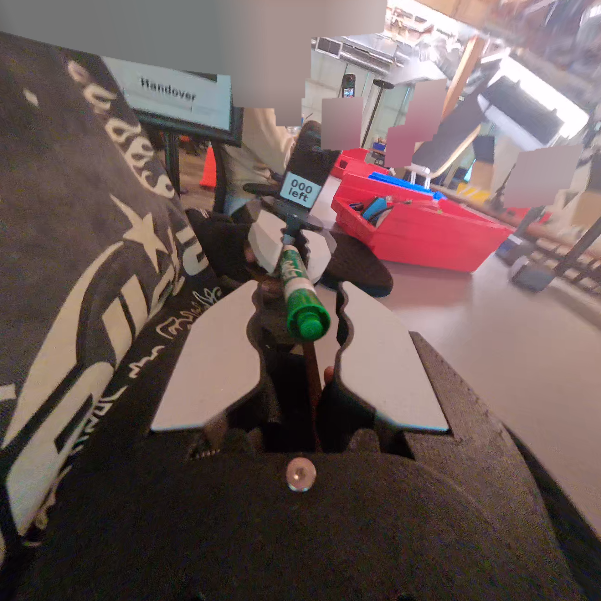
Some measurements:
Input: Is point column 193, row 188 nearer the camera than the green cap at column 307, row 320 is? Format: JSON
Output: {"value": false}
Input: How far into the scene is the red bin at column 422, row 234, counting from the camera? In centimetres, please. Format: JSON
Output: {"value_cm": 43}
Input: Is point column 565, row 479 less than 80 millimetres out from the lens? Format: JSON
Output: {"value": false}
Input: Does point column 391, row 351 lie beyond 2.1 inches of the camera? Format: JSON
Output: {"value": true}
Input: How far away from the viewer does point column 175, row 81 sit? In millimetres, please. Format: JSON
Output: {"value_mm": 416}
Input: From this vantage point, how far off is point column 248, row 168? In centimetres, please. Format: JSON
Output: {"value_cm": 99}
